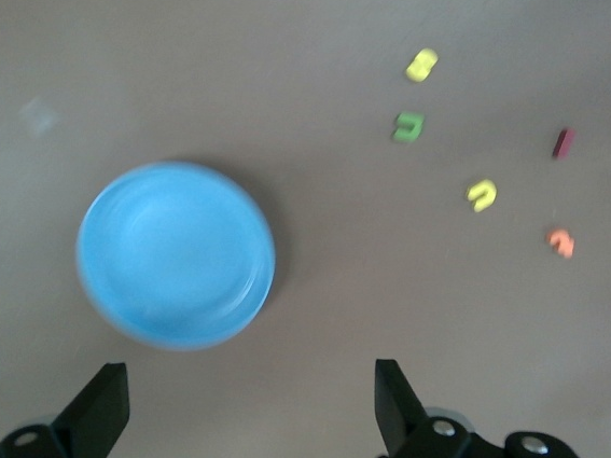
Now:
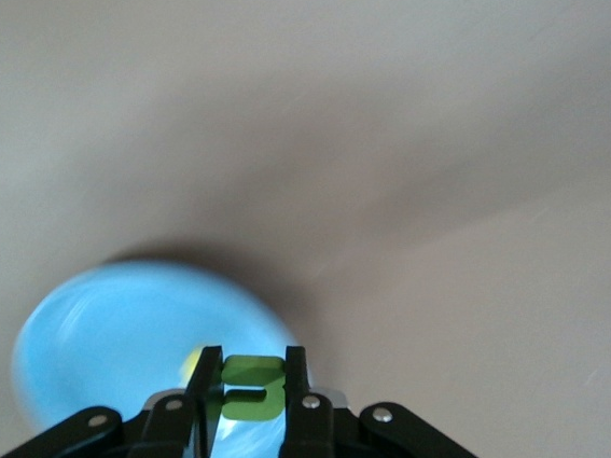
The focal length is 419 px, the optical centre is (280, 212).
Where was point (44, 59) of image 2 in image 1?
[124, 39]
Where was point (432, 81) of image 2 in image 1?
[346, 65]
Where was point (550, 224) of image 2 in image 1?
[414, 152]
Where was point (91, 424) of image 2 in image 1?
on the gripper
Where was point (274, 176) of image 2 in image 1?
[256, 116]
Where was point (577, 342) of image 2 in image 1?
[435, 230]
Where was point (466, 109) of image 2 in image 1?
[364, 81]
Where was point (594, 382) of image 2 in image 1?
[447, 258]
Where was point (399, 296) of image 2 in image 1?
[330, 198]
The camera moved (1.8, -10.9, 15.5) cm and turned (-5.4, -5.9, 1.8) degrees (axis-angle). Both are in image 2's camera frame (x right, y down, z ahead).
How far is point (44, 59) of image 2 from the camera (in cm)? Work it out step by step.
Match in image 1: (124, 39)
Lens distortion: small
Without the rotation = (124, 39) rotated by (5.4, 5.9, -1.8) degrees = (160, 2)
Disparity in x = 160 - 44 = 116 px
Pixels from centre = 160 - 280 = -120 px
Depth = (focal length · move right - pixels from centre · move ahead) / disparity = (419 · 1.8 - (-120) · 15.5) / 116 = (754.2 - (-1860)) / 116 = 2614.2 / 116 = 22.5 cm
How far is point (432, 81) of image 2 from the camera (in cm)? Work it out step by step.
Match in image 1: (346, 65)
Lens distortion: small
Without the rotation = (346, 65) rotated by (5.4, 5.9, -1.8) degrees = (389, 12)
Disparity in y = 12 - 81 = -69 px
Pixels from centre = 12 - 212 = -200 px
Depth = (focal length · move down - pixels from centre · move ahead) / disparity = (419 · (-10.9) - (-200) · 15.5) / (-69) = (-4567.1 - (-3100)) / (-69) = -1467.1 / (-69) = 21.3 cm
